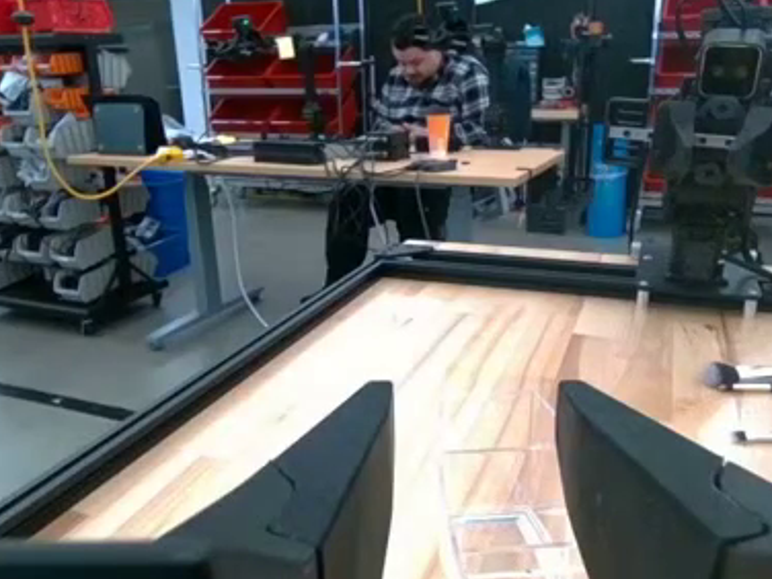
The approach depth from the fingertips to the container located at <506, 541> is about 20.4 cm.
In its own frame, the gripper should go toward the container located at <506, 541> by 3.8 cm right and 19.5 cm down.
